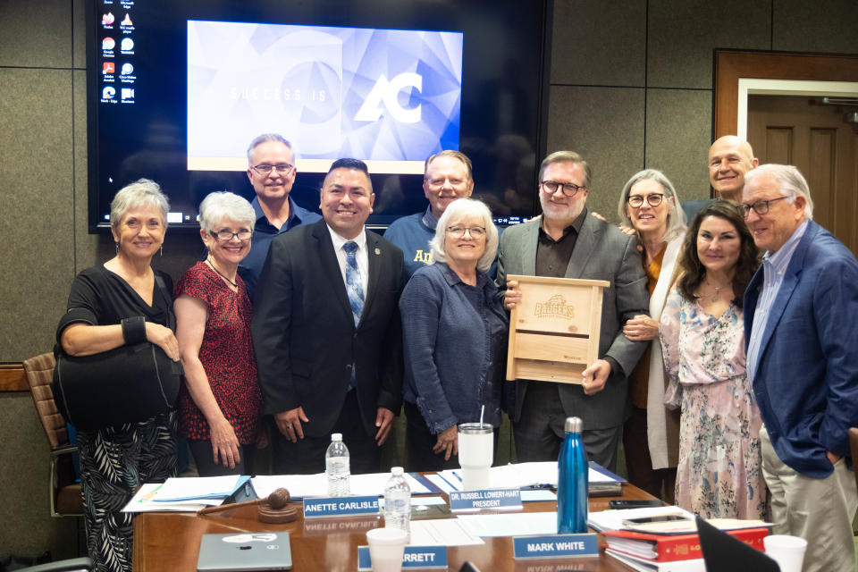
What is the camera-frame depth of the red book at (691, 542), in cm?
166.8
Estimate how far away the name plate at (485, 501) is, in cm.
204.7
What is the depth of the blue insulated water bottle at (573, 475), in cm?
177.1
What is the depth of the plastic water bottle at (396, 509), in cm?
179.0
